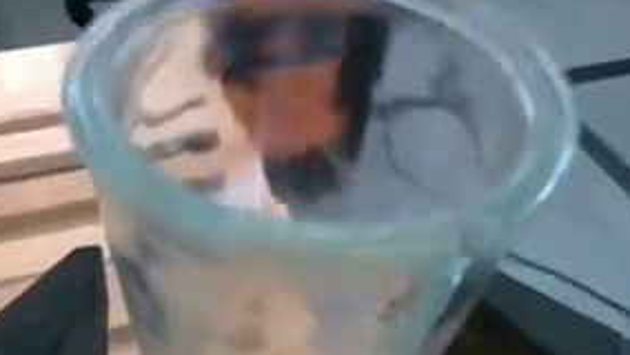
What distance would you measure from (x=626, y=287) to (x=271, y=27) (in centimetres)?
165.8

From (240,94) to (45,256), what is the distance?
0.163 metres

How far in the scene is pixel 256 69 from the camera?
0.091 metres

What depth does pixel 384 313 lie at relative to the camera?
7.3 centimetres

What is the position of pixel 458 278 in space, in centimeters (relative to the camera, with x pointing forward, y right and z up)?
(7.3, 1.3, -1.0)

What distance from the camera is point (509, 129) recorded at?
7.9 cm

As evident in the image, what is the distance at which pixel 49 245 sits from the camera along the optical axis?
0.761ft

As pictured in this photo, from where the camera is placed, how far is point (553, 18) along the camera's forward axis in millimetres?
2361

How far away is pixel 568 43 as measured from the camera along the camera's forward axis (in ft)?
7.422

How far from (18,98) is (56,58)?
5.9 centimetres

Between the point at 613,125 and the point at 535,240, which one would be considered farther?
the point at 613,125

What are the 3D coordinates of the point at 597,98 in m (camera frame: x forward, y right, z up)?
(2.075, 0.745, 0.213)

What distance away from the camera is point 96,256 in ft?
0.308

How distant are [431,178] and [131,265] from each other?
3.8 centimetres

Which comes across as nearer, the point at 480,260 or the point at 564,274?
the point at 480,260

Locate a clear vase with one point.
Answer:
(316, 222)

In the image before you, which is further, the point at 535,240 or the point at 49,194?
the point at 535,240

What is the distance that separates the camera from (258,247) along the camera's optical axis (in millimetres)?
64
